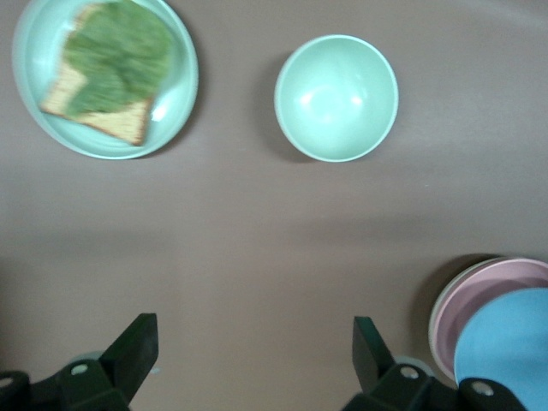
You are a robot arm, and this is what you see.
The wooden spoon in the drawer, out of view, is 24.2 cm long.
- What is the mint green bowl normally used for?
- It is used to hold or serve food.
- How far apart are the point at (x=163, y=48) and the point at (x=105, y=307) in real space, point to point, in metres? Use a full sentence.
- The point at (x=105, y=307) lies at a distance from the point at (x=163, y=48) of about 0.342 m.
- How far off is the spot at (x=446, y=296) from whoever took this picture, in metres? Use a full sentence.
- The distance between the camera and the spot at (x=446, y=296) comes out to 0.436 m.
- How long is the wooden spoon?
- 24.2 cm
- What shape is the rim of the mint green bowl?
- Round
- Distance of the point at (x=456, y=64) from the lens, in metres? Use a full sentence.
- The distance from the camera to the point at (x=456, y=64) is 0.412 m.
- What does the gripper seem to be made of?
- Black plastic or metal
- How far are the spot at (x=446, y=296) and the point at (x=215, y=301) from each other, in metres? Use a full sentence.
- From the spot at (x=446, y=296) to the point at (x=215, y=301) it is 0.310 m.
